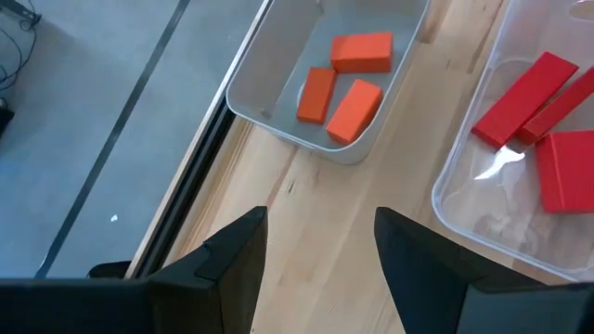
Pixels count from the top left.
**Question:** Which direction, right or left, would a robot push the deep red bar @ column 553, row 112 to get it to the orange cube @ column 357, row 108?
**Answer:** left

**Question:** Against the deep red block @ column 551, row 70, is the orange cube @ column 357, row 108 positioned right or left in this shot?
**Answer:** left

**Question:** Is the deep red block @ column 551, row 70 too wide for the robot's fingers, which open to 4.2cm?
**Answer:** no

